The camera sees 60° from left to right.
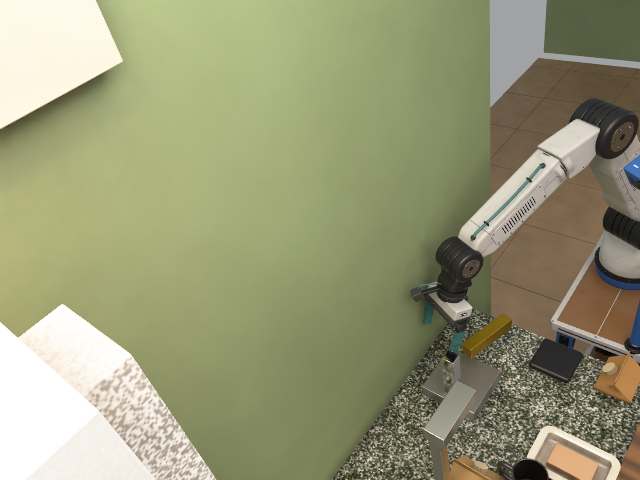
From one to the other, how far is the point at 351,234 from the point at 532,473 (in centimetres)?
64.3

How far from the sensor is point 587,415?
1262mm

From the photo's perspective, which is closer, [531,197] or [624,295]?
[531,197]

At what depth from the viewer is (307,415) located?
1.102 meters

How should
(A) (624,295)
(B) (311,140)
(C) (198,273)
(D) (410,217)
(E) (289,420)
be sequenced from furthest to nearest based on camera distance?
1. (A) (624,295)
2. (D) (410,217)
3. (E) (289,420)
4. (B) (311,140)
5. (C) (198,273)

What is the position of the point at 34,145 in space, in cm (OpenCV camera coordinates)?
(-28.0, -9.3, 54.4)

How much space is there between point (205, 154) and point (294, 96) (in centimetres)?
17.5

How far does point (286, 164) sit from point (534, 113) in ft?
11.587

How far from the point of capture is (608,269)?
5.259 ft

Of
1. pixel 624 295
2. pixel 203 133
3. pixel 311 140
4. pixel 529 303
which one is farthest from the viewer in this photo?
pixel 529 303

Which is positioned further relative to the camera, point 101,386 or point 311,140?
point 311,140

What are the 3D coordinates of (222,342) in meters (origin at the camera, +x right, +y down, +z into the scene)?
(-0.148, 0.156, 0.843)

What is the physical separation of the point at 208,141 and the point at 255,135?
8.2 centimetres

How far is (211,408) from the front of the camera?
87.0 cm

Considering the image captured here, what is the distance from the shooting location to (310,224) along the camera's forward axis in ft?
3.031

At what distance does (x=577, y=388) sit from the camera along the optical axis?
1316 mm

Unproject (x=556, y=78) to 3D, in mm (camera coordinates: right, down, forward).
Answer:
(1793, -1225, 4206)

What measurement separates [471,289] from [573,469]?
56.7 cm

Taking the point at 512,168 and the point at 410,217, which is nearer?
the point at 410,217

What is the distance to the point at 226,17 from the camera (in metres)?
0.672

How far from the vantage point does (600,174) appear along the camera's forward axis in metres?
1.340

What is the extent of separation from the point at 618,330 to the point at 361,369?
77.0 cm

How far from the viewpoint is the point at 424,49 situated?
1.032 m
